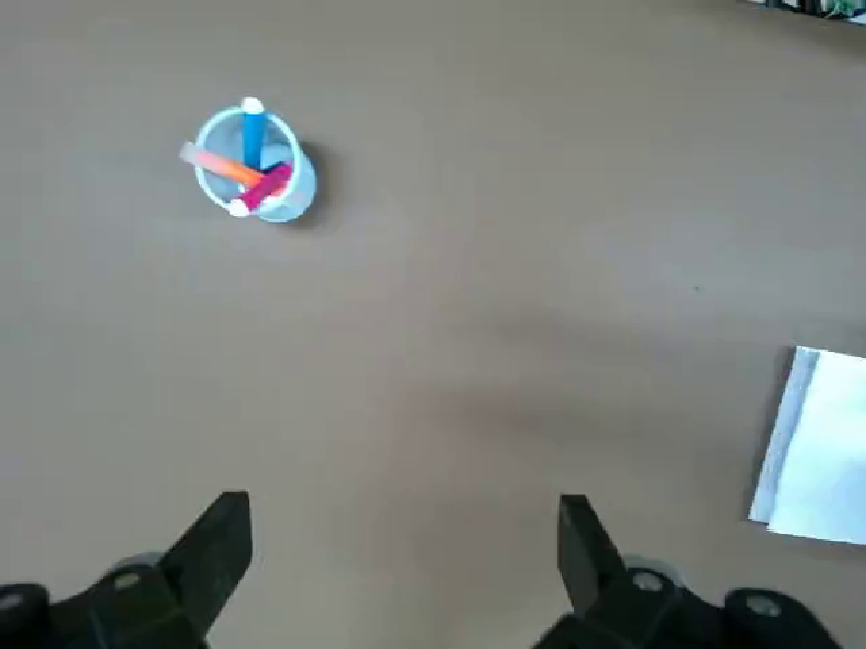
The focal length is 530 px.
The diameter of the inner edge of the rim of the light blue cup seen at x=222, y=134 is 8.1 cm.
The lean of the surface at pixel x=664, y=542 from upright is 90°.
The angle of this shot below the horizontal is 83°.
